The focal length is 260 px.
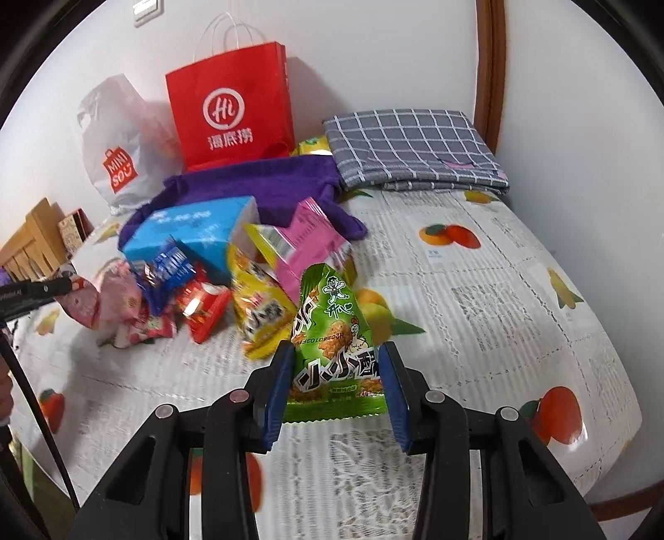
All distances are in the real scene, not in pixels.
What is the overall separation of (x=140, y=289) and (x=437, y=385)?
0.878 feet

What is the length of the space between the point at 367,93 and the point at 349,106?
0.178ft

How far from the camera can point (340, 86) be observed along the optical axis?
0.440 m

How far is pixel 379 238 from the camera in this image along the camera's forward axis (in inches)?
11.49

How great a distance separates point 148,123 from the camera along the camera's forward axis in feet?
1.120

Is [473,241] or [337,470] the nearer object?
[337,470]

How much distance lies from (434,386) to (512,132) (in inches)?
23.32

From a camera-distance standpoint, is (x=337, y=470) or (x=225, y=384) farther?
(x=225, y=384)

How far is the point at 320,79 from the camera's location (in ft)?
1.401

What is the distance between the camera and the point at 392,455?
13.3 cm

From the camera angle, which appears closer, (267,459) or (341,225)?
(267,459)

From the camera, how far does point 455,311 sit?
0.211 m

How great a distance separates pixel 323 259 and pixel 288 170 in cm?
31.5

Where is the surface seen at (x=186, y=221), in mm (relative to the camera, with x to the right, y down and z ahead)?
(-160, -65, 233)

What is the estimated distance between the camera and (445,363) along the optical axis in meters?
0.176

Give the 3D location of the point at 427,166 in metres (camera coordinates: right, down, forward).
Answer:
(0.154, -0.198, 0.387)

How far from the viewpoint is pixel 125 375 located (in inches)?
6.49

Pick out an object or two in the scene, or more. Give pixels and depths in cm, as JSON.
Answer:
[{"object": "cartoon chicken", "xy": [357, 342], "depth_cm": 11.6}, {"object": "folded grey checked cloth", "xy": [410, 150], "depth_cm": 42.4}]
